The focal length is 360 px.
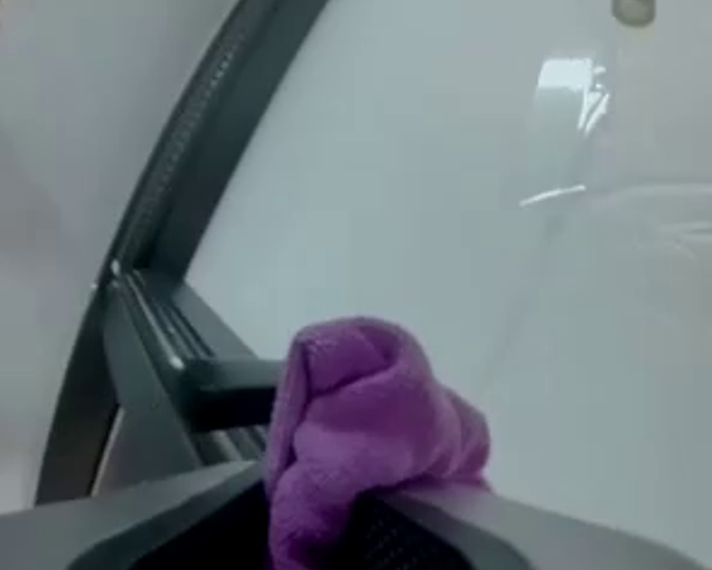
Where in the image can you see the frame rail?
[167, 324]

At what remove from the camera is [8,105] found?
0.33 m

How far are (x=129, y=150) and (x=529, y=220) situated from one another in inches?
20.03

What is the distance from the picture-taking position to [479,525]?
0.217 feet

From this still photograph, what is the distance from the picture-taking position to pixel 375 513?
82mm

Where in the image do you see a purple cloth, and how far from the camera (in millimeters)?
(343, 503), 84 millimeters

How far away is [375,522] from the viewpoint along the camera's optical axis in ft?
0.27

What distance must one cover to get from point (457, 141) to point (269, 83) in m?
0.33

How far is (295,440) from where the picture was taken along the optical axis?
0.09 m

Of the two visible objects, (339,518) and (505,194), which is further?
(505,194)

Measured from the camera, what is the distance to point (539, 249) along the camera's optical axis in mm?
237

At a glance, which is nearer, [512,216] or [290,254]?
[512,216]

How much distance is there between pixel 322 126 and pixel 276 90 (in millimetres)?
151

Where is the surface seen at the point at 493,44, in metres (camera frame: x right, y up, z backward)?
(0.131, 0.219, -0.296)

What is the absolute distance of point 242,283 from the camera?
40.4 cm

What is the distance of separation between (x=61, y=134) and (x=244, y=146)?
263 millimetres

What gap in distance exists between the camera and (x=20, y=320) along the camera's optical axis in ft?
1.32

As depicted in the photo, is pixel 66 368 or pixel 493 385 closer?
pixel 493 385

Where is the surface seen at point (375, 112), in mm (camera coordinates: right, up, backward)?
(23, 179, -360)
